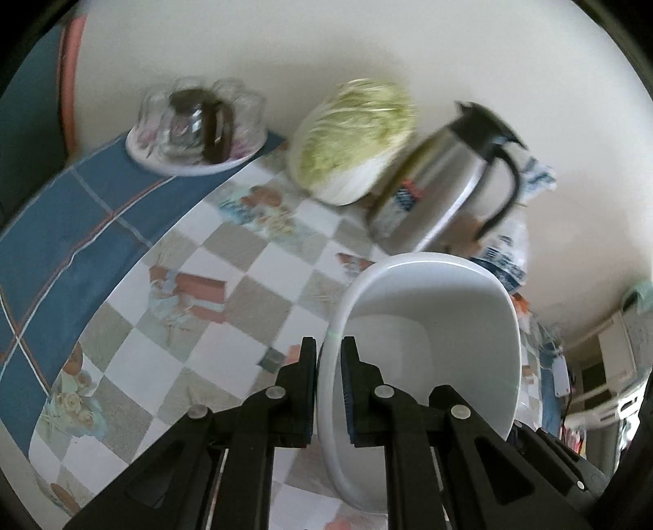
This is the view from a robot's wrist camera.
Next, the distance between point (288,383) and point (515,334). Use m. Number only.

0.112

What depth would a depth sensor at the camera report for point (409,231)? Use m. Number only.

0.359

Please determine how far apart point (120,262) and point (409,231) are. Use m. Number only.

0.393

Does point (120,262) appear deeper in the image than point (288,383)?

yes

